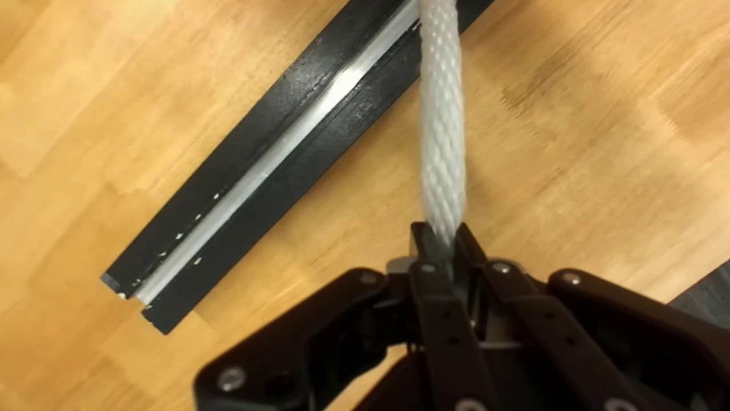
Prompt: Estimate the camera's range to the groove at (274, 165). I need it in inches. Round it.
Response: 12 in.

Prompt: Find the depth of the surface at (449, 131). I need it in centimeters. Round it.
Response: 15 cm.

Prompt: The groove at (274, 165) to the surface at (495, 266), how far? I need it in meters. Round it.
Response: 0.21 m.

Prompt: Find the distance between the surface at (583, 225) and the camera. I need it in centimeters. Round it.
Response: 34 cm.

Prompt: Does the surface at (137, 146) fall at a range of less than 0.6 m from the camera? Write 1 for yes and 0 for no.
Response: 1

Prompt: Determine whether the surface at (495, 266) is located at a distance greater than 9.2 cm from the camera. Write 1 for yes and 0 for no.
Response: 1

